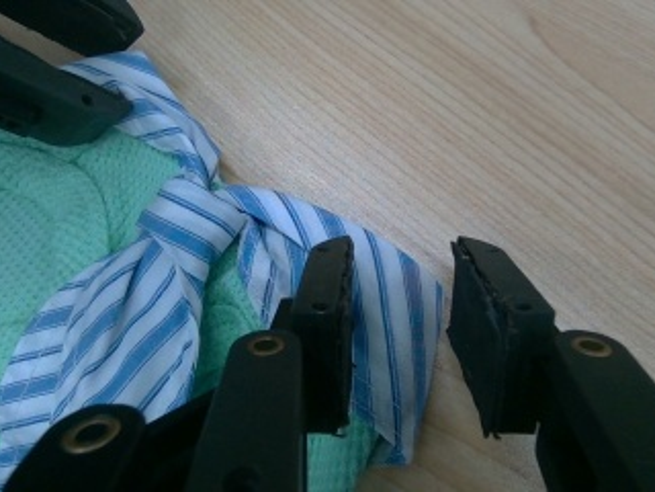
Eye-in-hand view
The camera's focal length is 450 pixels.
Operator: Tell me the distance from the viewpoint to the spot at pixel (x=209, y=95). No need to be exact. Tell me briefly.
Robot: 146 mm or so.
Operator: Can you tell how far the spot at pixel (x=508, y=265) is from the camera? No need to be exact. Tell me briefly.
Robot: 82 mm from the camera.
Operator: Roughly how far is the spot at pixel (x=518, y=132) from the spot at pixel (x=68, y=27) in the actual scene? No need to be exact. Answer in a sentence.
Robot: I get 134 mm.
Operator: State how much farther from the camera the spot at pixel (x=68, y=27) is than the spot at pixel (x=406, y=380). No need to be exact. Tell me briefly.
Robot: Just about 43 mm.
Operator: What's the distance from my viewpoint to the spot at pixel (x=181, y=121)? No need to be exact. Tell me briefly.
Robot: Depth: 133 mm.
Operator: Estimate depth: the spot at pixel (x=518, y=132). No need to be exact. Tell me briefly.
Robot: About 125 mm from the camera.
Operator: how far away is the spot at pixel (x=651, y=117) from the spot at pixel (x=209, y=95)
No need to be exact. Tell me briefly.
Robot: About 133 mm, straight-line.
